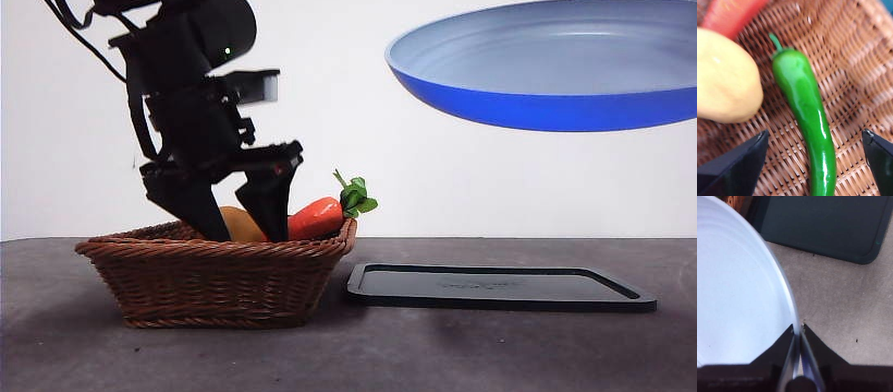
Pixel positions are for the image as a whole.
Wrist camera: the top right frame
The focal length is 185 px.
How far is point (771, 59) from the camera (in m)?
0.184
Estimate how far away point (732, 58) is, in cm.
13.0
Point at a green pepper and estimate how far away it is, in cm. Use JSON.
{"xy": [806, 123], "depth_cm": 15.1}
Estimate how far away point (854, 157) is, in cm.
17.6
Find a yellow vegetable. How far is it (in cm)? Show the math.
Pixel: (717, 78)
Edges: (722, 36), (722, 123)
Size in pixels = 123 - 36 = 87 px
True size ~ 6.2 cm
Distance from the camera = focal length * true size / size in pixels = 185 * 6.2 / 87 = 13.2 cm
